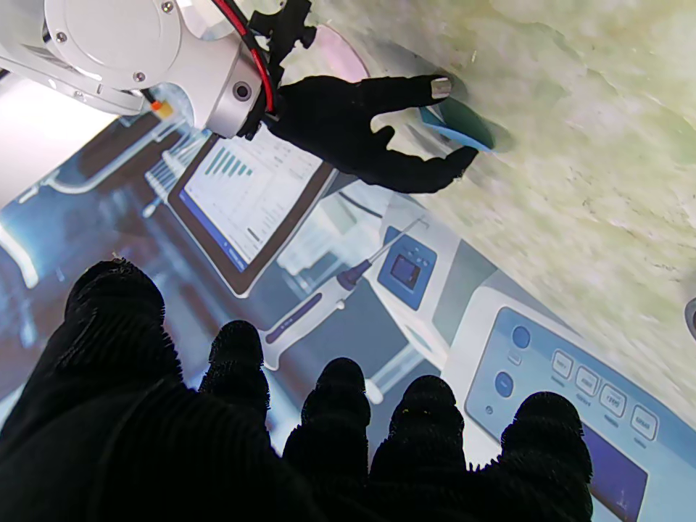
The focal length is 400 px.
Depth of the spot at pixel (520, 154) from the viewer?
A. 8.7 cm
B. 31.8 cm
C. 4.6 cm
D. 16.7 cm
B
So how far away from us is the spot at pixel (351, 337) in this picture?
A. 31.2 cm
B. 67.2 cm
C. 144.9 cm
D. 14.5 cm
B
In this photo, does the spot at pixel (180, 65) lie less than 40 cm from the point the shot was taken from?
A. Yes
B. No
A
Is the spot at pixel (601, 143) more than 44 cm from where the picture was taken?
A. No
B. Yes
A
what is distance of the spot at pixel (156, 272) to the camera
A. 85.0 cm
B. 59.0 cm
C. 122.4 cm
A
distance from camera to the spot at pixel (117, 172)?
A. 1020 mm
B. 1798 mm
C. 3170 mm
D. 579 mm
A
